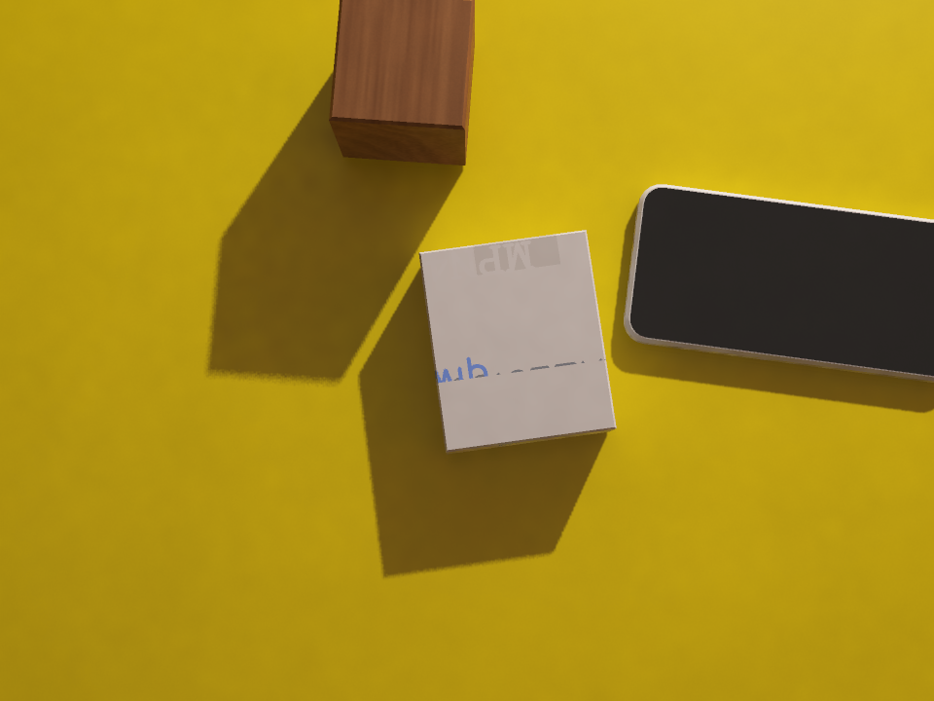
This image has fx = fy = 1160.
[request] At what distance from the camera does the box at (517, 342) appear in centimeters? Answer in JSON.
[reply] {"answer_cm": 48.2}
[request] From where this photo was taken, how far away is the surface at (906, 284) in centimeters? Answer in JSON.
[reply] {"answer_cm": 50.4}
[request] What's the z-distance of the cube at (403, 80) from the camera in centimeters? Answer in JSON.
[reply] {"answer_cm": 46.8}
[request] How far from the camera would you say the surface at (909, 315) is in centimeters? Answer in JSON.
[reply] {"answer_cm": 50.3}
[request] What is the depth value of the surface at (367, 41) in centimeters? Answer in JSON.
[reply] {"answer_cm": 47.0}
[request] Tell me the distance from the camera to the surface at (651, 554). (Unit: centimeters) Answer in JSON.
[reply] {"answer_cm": 50.0}
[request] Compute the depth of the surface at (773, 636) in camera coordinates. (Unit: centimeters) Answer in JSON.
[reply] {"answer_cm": 49.5}
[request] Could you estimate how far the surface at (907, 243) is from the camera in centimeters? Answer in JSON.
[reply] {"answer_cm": 50.6}
